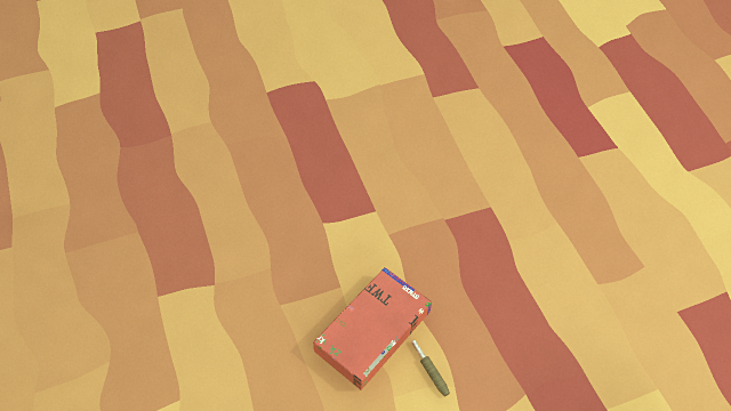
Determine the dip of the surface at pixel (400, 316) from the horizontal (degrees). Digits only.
0

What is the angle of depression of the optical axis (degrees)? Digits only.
56

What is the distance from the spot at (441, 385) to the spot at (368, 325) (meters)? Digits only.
0.075

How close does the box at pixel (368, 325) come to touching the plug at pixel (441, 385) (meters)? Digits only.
0.005

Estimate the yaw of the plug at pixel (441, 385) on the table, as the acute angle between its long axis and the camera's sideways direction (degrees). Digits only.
61

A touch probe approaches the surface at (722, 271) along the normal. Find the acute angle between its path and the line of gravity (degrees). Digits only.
0

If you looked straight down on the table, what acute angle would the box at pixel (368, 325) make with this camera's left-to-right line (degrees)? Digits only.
50

